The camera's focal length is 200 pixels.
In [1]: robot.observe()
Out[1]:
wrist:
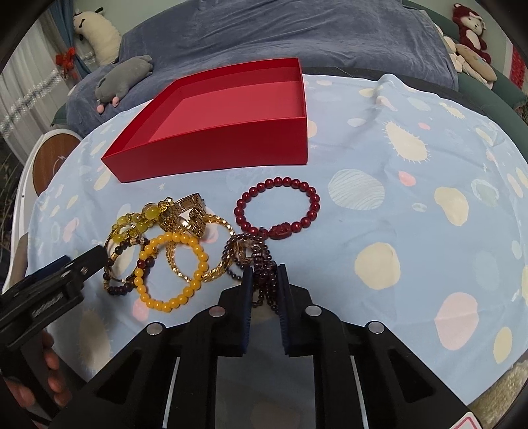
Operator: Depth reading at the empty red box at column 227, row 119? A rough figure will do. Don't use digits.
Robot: Ten inches.
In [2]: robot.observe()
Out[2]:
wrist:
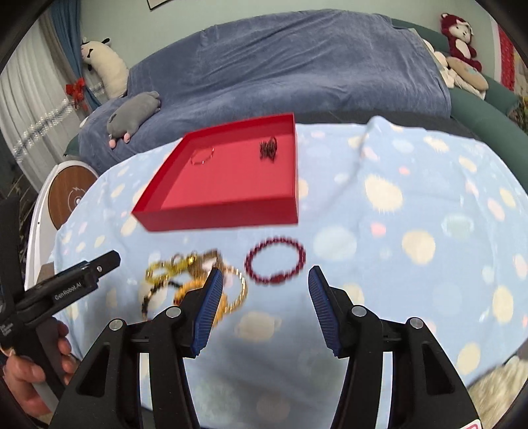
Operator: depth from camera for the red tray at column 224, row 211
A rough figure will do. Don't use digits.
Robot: Nine inches.
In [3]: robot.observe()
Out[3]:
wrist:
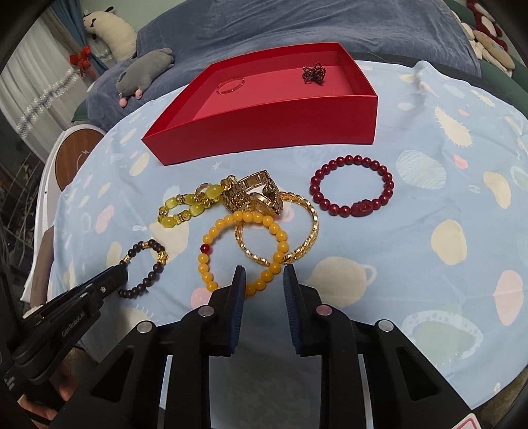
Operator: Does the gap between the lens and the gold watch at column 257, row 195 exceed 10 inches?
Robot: Nope.
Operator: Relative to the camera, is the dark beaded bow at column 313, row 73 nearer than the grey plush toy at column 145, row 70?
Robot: Yep.
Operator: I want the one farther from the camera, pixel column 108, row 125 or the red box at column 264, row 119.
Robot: Pixel column 108, row 125.
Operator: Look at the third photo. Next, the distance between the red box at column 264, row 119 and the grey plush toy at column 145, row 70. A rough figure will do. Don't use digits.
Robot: Forty-six inches.
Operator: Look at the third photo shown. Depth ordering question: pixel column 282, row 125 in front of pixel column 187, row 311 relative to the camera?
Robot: Nope.
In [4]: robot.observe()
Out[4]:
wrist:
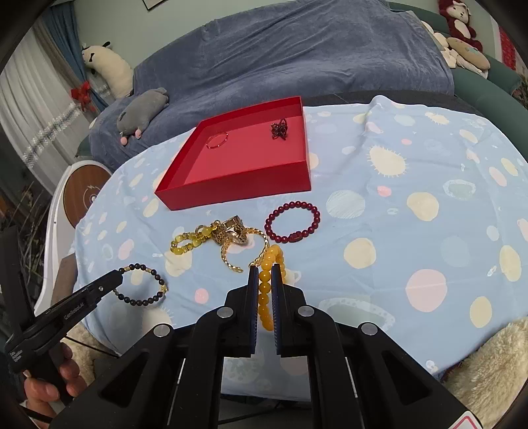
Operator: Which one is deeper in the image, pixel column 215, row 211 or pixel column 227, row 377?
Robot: Pixel column 215, row 211.
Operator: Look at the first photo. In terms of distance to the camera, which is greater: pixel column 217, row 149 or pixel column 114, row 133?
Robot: Pixel column 114, row 133.
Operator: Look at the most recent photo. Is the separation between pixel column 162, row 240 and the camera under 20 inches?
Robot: Yep.
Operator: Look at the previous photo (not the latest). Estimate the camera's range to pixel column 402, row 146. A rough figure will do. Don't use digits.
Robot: Six inches.
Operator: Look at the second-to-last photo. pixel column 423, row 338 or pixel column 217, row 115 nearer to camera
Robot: Pixel column 423, row 338.
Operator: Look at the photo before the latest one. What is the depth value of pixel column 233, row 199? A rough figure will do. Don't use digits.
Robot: Six inches.
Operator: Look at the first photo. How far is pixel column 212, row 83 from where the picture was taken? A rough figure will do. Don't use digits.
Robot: Twelve inches.
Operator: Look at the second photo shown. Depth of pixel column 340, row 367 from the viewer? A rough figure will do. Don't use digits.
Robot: Five inches.
